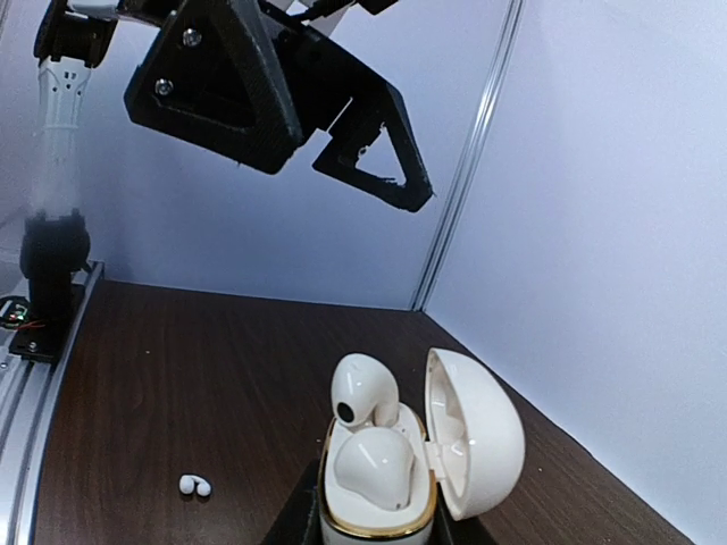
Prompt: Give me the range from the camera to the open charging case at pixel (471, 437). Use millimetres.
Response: Roughly 65 millimeters

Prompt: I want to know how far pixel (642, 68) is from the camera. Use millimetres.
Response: Roughly 514 millimeters

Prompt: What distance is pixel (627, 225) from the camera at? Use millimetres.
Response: Roughly 541 millimeters

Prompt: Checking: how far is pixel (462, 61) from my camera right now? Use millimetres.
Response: Roughly 768 millimeters

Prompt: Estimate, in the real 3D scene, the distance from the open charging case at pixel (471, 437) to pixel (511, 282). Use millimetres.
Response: Roughly 726 millimeters

